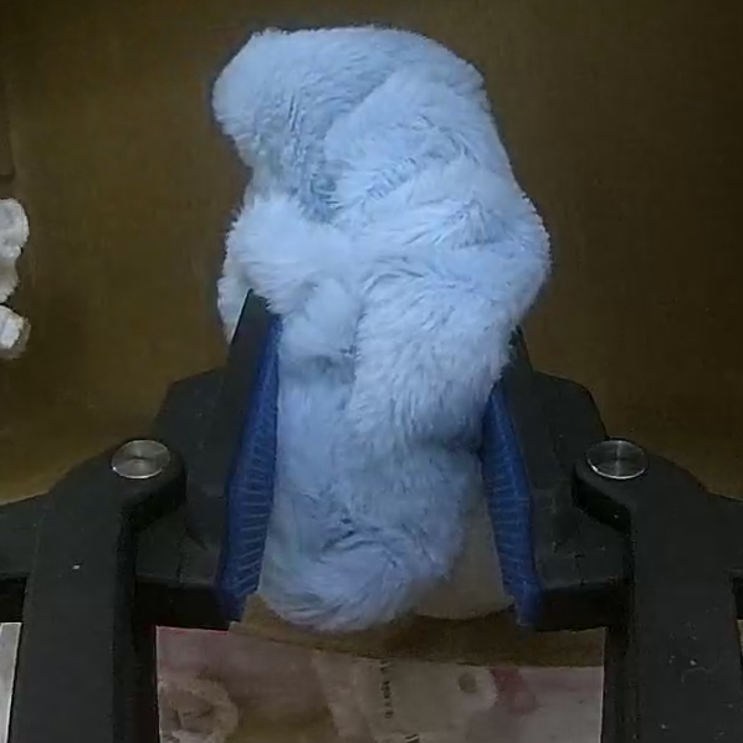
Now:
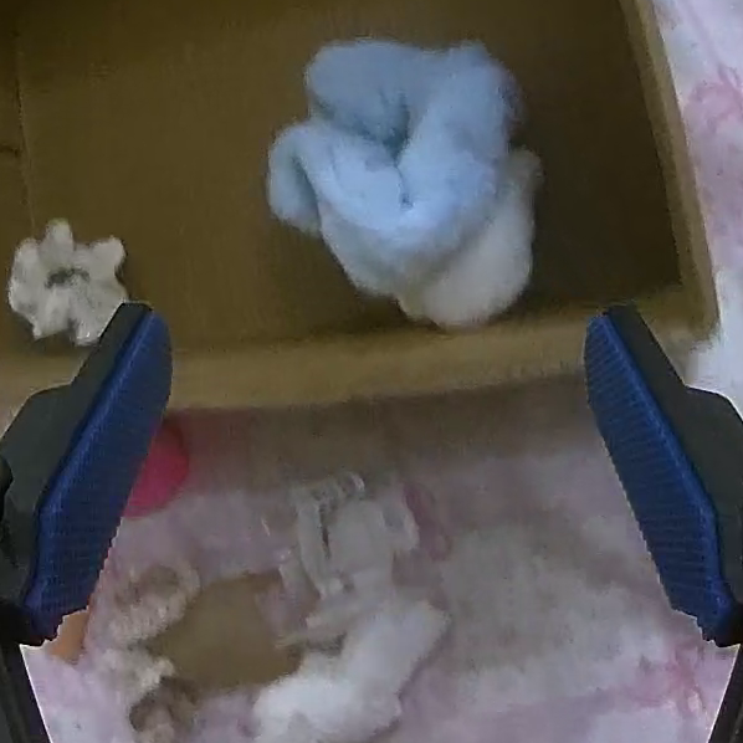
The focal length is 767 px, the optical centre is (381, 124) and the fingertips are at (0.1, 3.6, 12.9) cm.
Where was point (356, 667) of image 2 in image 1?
out of view
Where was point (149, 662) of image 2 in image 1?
out of view
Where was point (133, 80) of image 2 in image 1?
[138, 91]
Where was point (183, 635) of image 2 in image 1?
out of view
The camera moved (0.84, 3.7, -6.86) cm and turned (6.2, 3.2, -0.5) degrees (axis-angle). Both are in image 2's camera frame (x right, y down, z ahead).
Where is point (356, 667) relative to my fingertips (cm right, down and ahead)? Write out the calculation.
In image 1: out of view, so can't triangulate
Depth ≈ 18.4 cm
Right of the camera ≈ -0.7 cm
Down from the camera ≈ 16.0 cm
From the fingertips = (right, down, depth) - fingertips = (-0.7, 16.0, 18.4) - (0.1, 3.6, 12.9) = (-0.8, 12.4, 5.5) cm
Would closing now pinch that exact spot? no
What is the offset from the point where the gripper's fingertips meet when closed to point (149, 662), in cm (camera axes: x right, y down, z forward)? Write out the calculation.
In image 1: out of view, so can't triangulate
Depth ≈ 19.4 cm
Right of the camera ≈ -7.5 cm
Down from the camera ≈ 17.4 cm
From the fingertips = (right, down, depth) - fingertips = (-7.5, 17.4, 19.4) - (0.1, 3.6, 12.9) = (-7.6, 13.8, 6.5) cm
Would closing now pinch that exact spot? no
